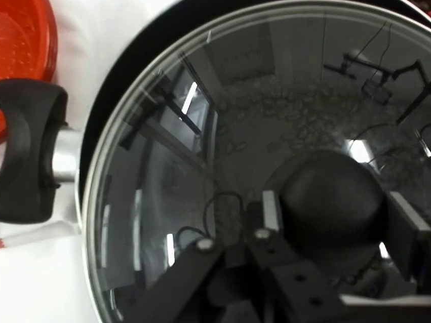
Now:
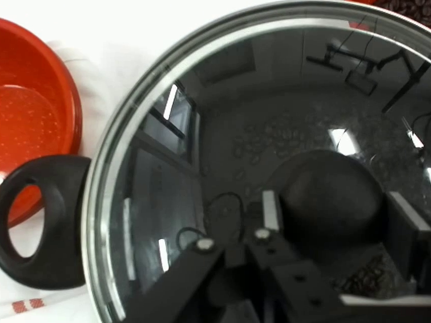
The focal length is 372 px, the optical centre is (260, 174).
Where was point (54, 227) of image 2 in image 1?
[16, 155]
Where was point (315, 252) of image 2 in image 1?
moved
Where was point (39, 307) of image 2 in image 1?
out of view
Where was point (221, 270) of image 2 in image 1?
on the gripper
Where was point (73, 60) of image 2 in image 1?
out of view
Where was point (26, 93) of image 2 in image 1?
out of view
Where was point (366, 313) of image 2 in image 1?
on the gripper
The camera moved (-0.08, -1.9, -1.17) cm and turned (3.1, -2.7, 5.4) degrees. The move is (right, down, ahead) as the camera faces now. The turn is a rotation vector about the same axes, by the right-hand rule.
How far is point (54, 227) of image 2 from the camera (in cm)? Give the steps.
In image 1: (16, 155)
Lens distortion: small
Without the rotation = (16, 155) rotated by (-3.1, 2.7, -5.4) degrees = (40, 197)
Parallax in y = 197 − 227 = -30 px
Pixels from centre = 197 − 174 = 23 px
Depth = (focal length × move down − pixels from centre × move ahead) ÷ parallax = (372 × (-1.9) − 23 × (-1.17)) ÷ (-30) = (-706.8 − (-26.91)) ÷ (-30) = -679.89 ÷ (-30) = 22.7 cm
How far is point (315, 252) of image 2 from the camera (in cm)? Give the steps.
In image 1: it moved, so can't triangulate
Estimated depth ≈ 15.5 cm
